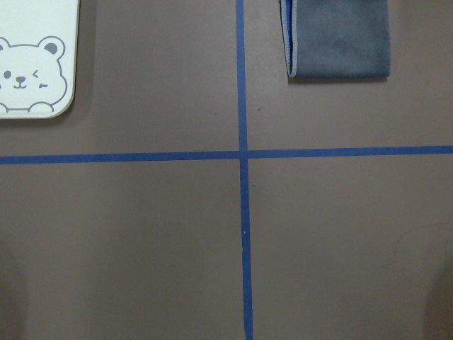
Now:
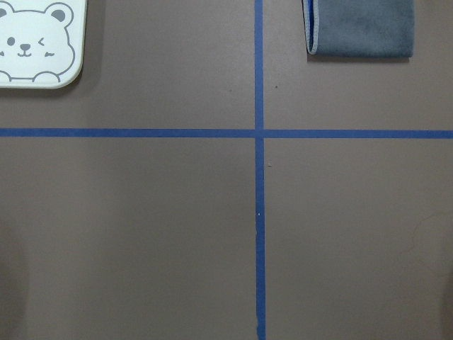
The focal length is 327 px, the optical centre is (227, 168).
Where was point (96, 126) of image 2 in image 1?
[88, 152]
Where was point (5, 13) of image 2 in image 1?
[1, 48]
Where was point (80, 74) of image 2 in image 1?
[72, 103]
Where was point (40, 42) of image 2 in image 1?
[34, 74]
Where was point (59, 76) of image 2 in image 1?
[52, 105]
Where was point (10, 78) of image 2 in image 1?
[7, 110]
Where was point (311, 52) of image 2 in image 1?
[291, 75]
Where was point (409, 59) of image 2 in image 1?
[387, 78]
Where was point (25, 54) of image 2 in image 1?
[20, 86]
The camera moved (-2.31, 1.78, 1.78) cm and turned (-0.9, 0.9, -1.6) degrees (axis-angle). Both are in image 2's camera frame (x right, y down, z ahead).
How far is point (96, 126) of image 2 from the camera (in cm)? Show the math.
Same point in image 1: (88, 152)
Lens distortion: small
Corrected for the turn = (88, 152) rotated by (0.9, -0.9, 1.6) degrees = (82, 143)
Shift in y = 143 - 126 = 17 px
Pixels from centre = 143 - 168 = -25 px
Depth = (focal length × move down - pixels from centre × move ahead) / shift = (327 × 1.78 - (-25) × 1.78) / 17 = (582.06 - (-44.5)) / 17 = 626.56 / 17 = 36.9 cm
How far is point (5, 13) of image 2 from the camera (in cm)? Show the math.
Same point in image 1: (1, 48)
Lens distortion: small
Corrected for the turn = (1, 48) rotated by (0.9, -0.9, 1.6) degrees = (-5, 34)
Shift in y = 34 - 13 = 21 px
Pixels from centre = 34 - 168 = -134 px
Depth = (focal length × move down - pixels from centre × move ahead) / shift = (327 × 1.78 - (-134) × 1.78) / 21 = (582.06 - (-238.52)) / 21 = 820.58 / 21 = 39.1 cm
